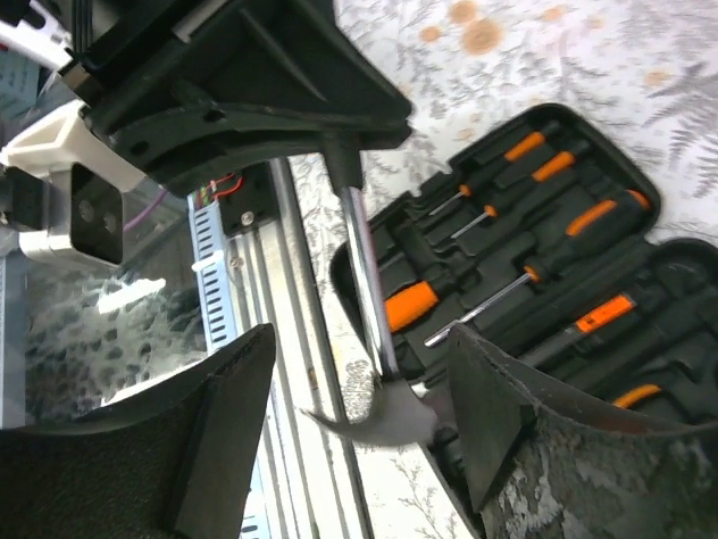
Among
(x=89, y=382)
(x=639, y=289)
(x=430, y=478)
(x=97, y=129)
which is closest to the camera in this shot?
(x=97, y=129)

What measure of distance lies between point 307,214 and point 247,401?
0.370 metres

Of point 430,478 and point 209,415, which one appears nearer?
point 209,415

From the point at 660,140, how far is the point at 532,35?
15.7 cm

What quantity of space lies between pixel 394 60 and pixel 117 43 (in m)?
0.363

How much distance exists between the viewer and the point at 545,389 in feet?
0.281

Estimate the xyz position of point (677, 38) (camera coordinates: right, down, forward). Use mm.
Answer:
(270, -196, 374)

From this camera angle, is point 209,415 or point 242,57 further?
point 242,57

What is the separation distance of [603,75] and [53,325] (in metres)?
0.686

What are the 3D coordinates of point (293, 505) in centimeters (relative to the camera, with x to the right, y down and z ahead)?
(-6.0, 21.5, 40.0)

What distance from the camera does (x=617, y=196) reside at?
1.088ft

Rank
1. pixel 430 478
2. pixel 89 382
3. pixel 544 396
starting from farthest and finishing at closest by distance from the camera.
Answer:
pixel 89 382 → pixel 430 478 → pixel 544 396

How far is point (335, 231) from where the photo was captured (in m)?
0.452

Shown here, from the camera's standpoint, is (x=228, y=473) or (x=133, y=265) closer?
(x=228, y=473)

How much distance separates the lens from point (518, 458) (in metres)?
0.080

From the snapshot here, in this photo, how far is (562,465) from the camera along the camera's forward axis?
62 millimetres

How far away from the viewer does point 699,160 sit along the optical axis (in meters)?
0.346

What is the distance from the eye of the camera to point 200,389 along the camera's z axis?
0.287ft

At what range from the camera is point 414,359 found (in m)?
0.379

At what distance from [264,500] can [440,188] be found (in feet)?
1.082

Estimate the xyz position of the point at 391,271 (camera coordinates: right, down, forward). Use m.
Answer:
(0.029, 0.002, 0.394)

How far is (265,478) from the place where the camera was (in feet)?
1.367

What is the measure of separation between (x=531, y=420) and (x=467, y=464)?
5.2 cm
